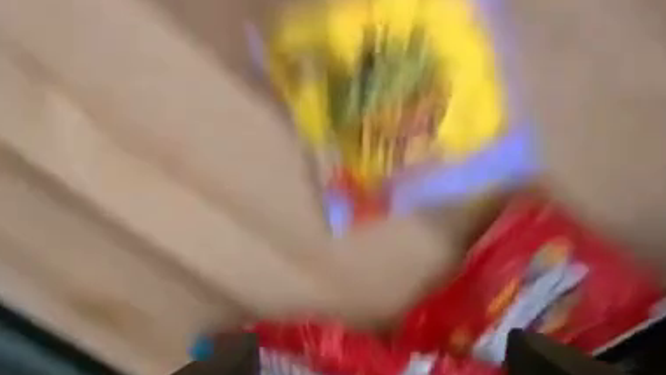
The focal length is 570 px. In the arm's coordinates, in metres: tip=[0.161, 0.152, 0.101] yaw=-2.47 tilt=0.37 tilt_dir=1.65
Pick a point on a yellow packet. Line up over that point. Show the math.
Yellow packet: at (389, 90)
Going straight down, the gripper lands at: (434, 123)
Offset right in the image ≈ -0.015 m
Offset up in the image ≈ 0.011 m
Image right, in the arm's axes = (cos(yaw), sin(yaw)) = (cos(-2.47), sin(-2.47)) = (-0.783, -0.622)
Image up, in the arm's axes = (-sin(yaw), cos(yaw)) = (0.622, -0.783)
Move = offset right * image right + offset up * image up = -0.015 * (-0.783, -0.622) + 0.011 * (0.622, -0.783) = (0.019, 0.001) m
Goal = tip + move = (0.161, 0.152) + (0.019, 0.001) = (0.180, 0.153) m
Length of the move = sqrt(0.019^2 + 0.001^2) = 0.019 m
Lined up before the move (within 0.02 m)? 0.019 < 0.02, so yes
